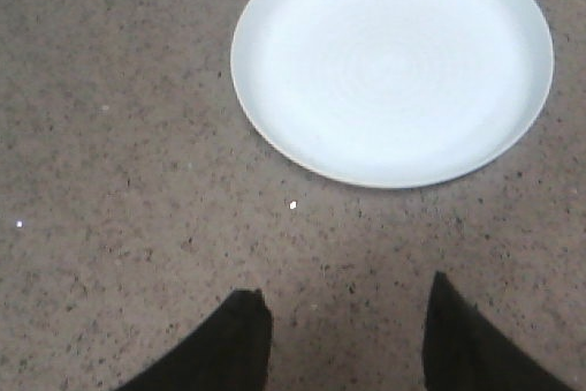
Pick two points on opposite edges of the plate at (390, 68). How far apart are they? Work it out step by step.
Actual span: about 18.1 cm
Edges: (231, 69), (552, 69)
Span in the image = 552 - 231 = 321 px
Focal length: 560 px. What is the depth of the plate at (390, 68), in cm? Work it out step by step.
Distance from the camera = focal length * actual span / span in the image = 560 * 18.1 / 321 = 31.6 cm
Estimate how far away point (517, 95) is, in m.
0.32
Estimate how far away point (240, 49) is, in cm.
33.1
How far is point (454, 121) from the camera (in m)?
0.32
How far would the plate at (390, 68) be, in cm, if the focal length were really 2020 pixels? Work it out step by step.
Distance from the camera = focal length * actual span / span in the image = 2020 * 18.1 / 321 = 113.9 cm
